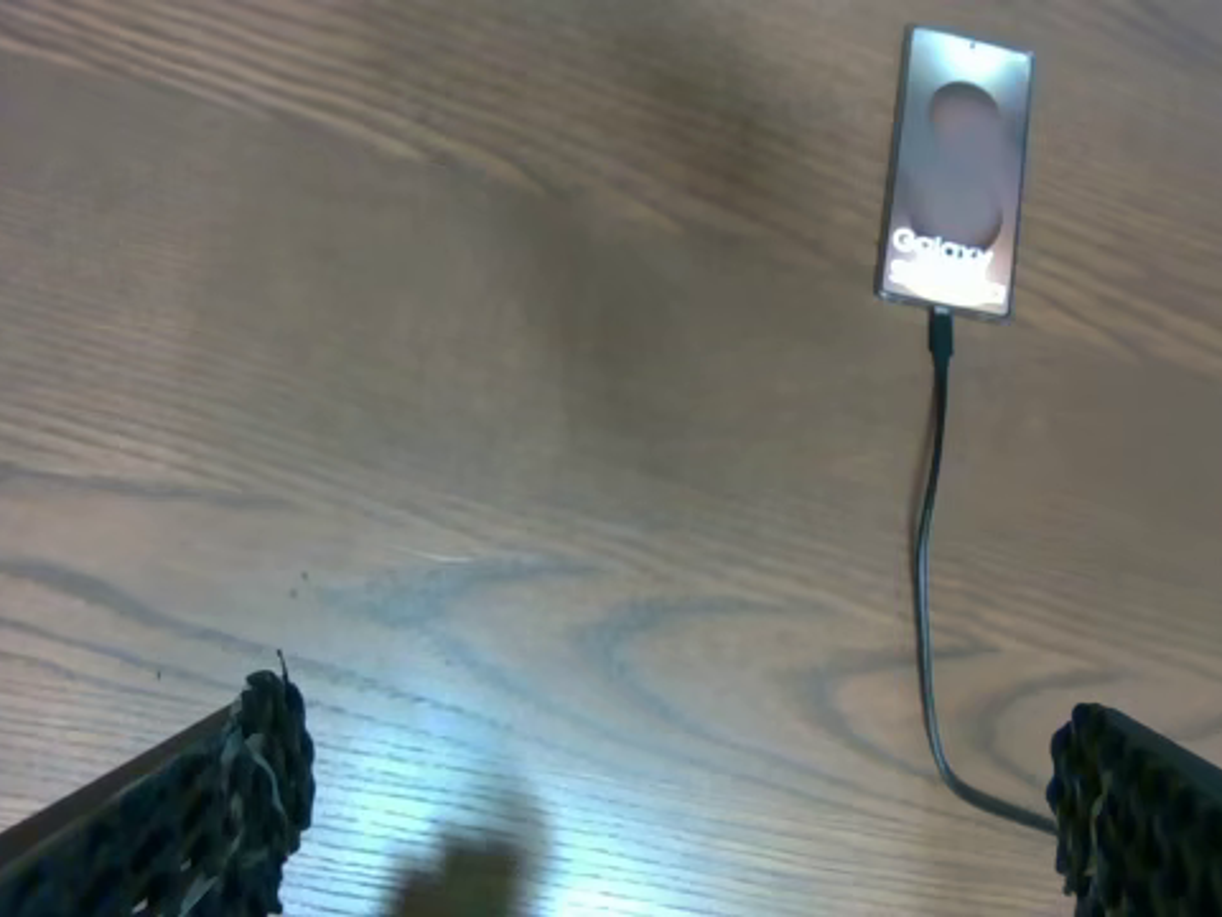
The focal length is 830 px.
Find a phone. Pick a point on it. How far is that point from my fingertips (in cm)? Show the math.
Where the fingertips would meet: at (687, 752), depth ≈ 9.5 cm
Phone: at (953, 199), depth ≈ 45.6 cm
Ahead = object depth − fingertip depth = 45.6 − 9.5 = 36.1 cm
Right of the fingertips ≈ 14.3 cm
Down from the fingertips ≈ -17.7 cm
Distance = √(ahead² + right² + down²) = √(36.1² + 14.3² + (-17.7)²) = 42.7 cm
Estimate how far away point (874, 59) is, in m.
0.47
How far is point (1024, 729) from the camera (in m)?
0.44
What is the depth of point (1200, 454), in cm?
47.6
